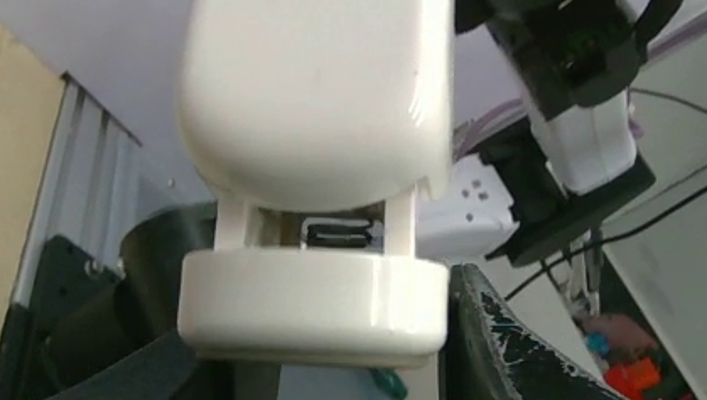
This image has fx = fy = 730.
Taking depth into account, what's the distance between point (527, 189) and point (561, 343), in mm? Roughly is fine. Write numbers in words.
Two thousand six hundred twenty-four millimetres.

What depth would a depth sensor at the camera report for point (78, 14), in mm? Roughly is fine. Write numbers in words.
Six hundred thirty-three millimetres.

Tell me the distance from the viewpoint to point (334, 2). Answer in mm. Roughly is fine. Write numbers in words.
Seventy-seven millimetres.

